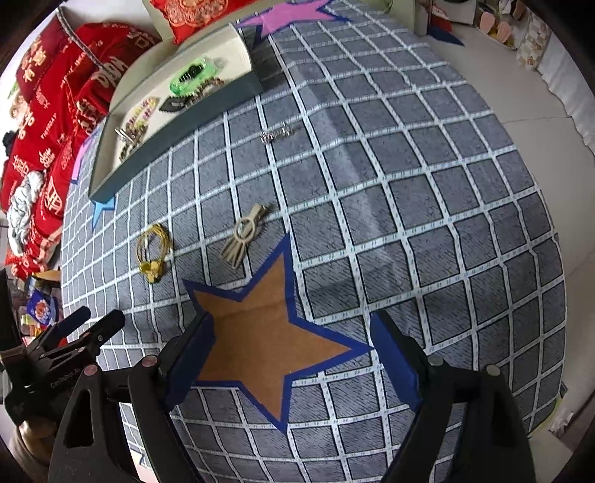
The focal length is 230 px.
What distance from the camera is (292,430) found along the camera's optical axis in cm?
14.7

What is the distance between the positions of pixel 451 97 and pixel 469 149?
6.5 centimetres

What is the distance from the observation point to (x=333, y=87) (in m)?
0.18

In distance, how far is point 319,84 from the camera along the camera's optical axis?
0.592 feet

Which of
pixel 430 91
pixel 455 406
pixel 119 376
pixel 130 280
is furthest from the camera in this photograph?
pixel 130 280

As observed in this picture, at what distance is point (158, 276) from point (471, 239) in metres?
0.28

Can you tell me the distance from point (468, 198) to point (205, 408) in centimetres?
29.2

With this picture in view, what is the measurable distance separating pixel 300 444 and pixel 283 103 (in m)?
0.31

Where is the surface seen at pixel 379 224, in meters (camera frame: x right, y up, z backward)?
(0.062, 0.020, -0.151)

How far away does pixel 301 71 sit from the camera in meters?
0.19

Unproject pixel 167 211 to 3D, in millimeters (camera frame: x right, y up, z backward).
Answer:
(-130, 44, -211)

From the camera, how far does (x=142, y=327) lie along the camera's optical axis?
20.2cm

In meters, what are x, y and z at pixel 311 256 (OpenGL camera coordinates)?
(0.014, -0.002, -0.163)

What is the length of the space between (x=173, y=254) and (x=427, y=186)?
0.749 ft

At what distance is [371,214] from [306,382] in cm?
13.1

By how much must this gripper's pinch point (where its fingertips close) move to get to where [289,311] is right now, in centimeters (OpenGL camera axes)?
(-0.3, -0.5, -3.2)

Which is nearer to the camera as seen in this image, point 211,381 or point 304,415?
point 304,415

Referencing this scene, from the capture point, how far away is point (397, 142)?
0.15 metres

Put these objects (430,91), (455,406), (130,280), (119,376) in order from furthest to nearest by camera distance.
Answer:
1. (130,280)
2. (430,91)
3. (455,406)
4. (119,376)

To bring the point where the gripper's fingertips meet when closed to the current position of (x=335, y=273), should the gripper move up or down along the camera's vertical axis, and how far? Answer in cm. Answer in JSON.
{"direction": "up", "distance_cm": 2.3}

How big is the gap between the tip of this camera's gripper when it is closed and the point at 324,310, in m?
0.03

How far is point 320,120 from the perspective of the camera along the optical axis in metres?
0.17

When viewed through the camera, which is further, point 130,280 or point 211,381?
point 130,280

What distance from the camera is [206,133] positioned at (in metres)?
0.21

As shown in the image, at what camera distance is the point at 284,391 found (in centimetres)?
15.3

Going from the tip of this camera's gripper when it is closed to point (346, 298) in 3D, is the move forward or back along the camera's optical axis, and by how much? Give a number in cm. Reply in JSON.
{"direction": "forward", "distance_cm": 2.2}

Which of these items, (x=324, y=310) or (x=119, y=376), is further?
(x=324, y=310)
